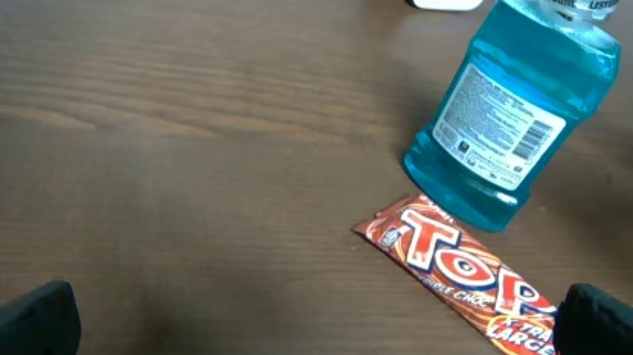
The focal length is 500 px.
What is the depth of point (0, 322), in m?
0.08
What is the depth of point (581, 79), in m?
0.23
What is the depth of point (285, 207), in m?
0.29
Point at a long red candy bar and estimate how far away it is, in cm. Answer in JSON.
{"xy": [414, 232], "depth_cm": 28.3}
